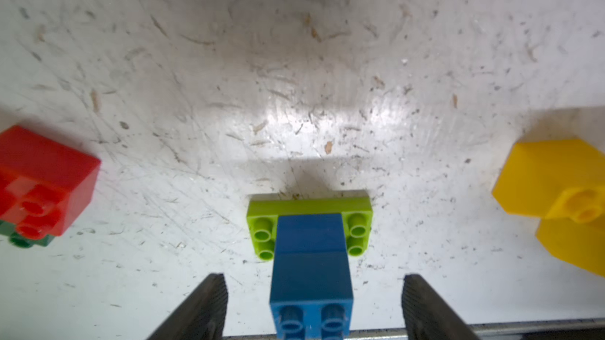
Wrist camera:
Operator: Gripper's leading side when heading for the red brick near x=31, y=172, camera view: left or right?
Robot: Left.
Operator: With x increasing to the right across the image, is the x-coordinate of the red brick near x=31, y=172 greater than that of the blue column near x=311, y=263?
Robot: No.
